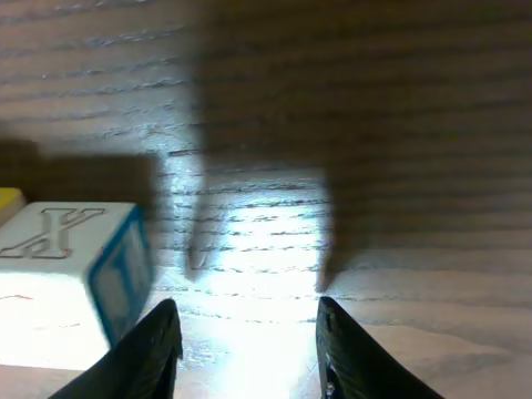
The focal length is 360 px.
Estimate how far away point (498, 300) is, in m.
0.097
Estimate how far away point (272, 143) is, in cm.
8.2
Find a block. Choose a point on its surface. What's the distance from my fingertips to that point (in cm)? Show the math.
Where the fingertips would meet: pixel (240, 330), depth ~ 9.5 cm
Block: pixel (57, 276), depth ~ 7.1 cm
Ahead = object depth - fingertip depth = 7.1 - 9.5 = -2.4 cm
Right of the fingertips ~ -3.7 cm
Down from the fingertips ~ -1.9 cm
Straight-line distance = sqrt(ahead**2 + right**2 + down**2) = sqrt((-2.4)**2 + (-3.7)**2 + (-1.9)**2) = 4.8 cm
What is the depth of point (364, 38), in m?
0.070
